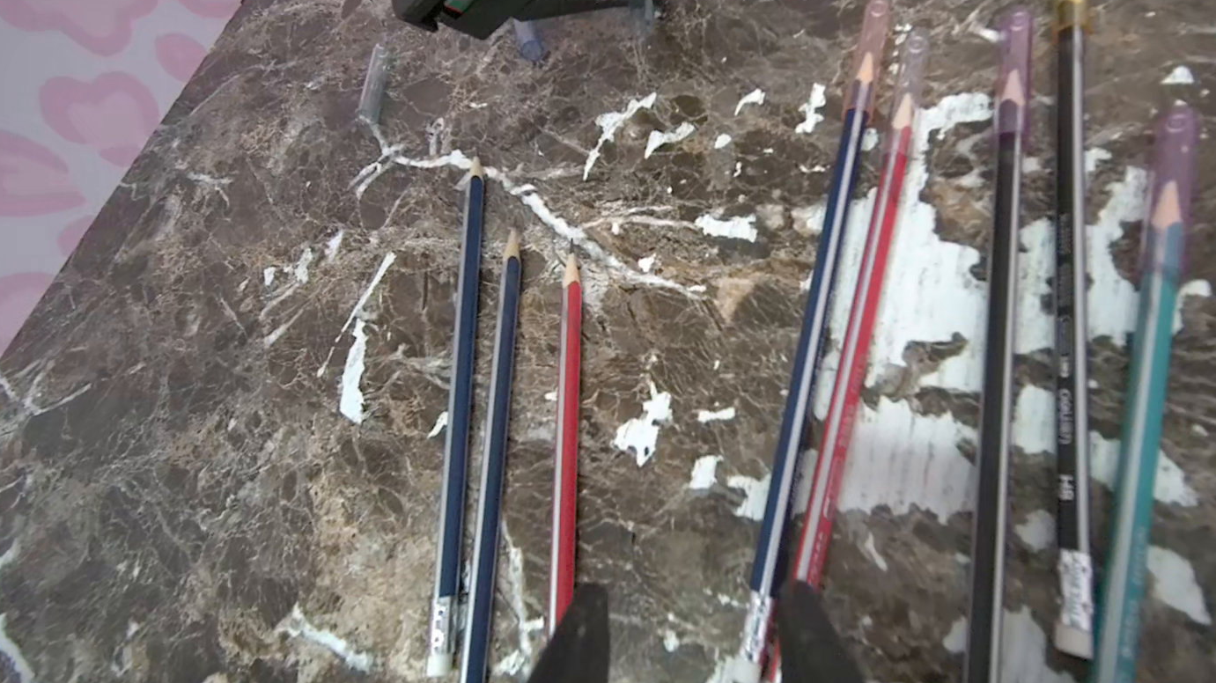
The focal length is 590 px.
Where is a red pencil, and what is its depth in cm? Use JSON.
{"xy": [572, 273], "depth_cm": 21.7}
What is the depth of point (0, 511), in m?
0.29
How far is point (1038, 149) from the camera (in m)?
0.18
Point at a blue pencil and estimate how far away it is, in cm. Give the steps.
Location: (455, 475)
Edge pixels: (439, 675), (478, 160)
Span in pixels = √((478 − 439)² + (675 − 160)²) = 516 px
Real span ≈ 17.6 cm
Distance from the camera = focal length × real span ÷ span in pixels = 590 × 17.6 ÷ 516 = 20.1 cm
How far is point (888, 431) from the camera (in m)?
0.16
